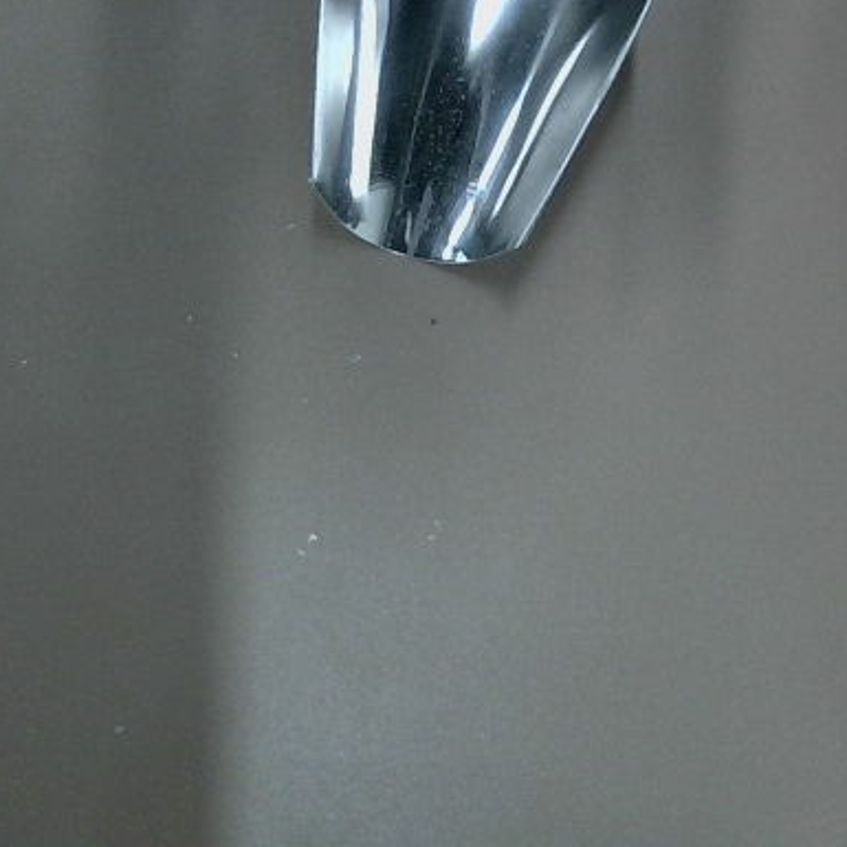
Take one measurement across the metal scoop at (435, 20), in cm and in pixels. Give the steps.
Physical size ≈ 9.3 cm
Opposite edges: (321, 12), (635, 34)
Size in pixels = √((635 - 321)² + (34 - 12)²) = 315 px
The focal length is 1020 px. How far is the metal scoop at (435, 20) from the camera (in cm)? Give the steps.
Distance from the camera = focal length · physical size / size in pixels = 1020 · 9.3 / 315 = 30.1 cm
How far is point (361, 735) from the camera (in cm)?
33.1
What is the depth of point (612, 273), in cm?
33.2
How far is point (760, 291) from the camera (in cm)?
33.5
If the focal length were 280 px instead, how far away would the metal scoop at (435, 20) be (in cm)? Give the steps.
Distance from the camera = focal length · physical size / size in pixels = 280 · 9.3 / 315 = 8.3 cm
